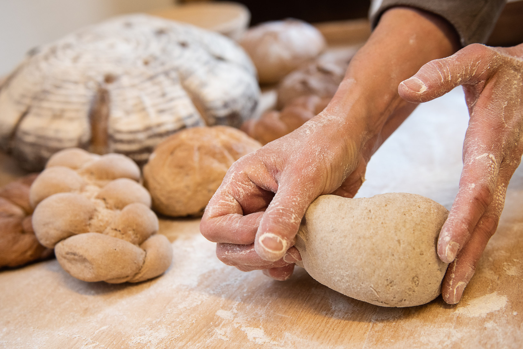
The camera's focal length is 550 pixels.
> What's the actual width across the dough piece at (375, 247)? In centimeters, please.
Somewhere near 11.5 centimeters.
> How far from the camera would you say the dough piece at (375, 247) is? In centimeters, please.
Looks like 41.3 centimeters.
